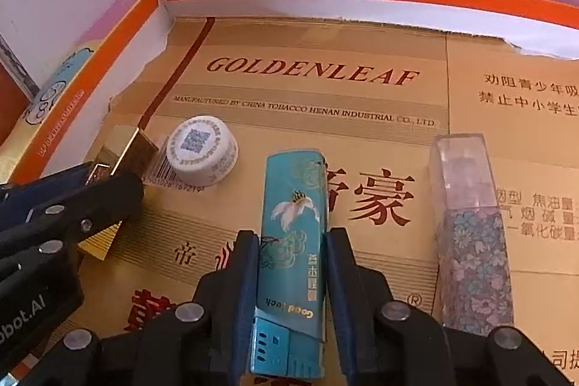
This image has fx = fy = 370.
If the white round cap @ (201, 146) were put where the teal lighter is and the teal lighter where the white round cap @ (201, 146) is, would the teal lighter be moving away from the camera?
A) yes
B) no
A

Assuming they are the same real size, which would fill less of this camera's frame, the teal lighter or the white round cap @ (201, 146)?
A) the teal lighter
B) the white round cap
B

If you push the white round cap @ (201, 146) toward the centre of the photo, on which side of it are you, right or left?
A) left
B) right
A

If this photo were flipped upside down, would the teal lighter appear below the white round cap @ (201, 146)?
A) no
B) yes
A

Someone named the side of the teal lighter that the white round cap @ (201, 146) is on and got it wrong. Which side did they name, right or left?
A) right
B) left
A

